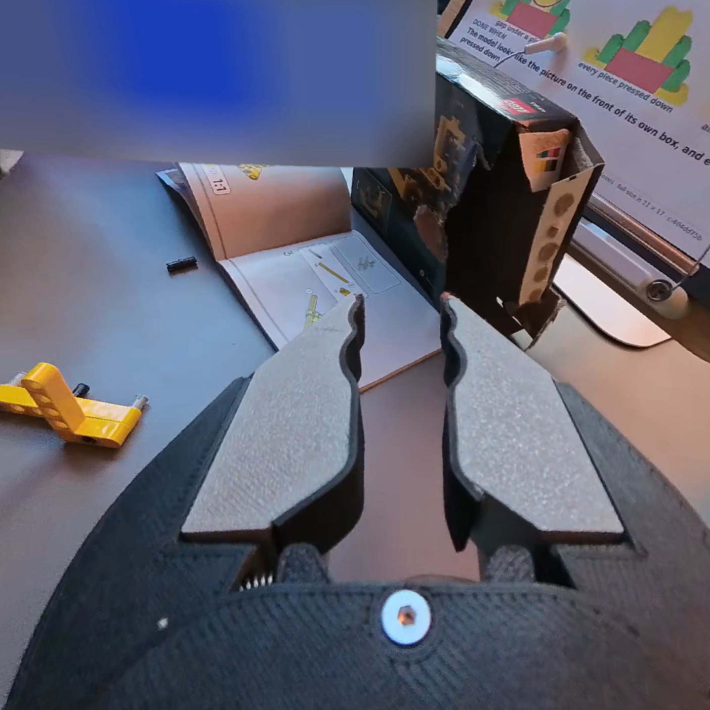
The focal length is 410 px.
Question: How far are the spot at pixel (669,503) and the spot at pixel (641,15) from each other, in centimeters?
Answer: Around 29 cm.

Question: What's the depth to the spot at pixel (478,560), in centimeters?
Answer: Close to 17 cm.

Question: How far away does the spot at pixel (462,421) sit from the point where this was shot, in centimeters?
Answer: 8 cm from the camera.

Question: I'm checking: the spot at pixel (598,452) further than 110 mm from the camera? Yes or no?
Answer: No

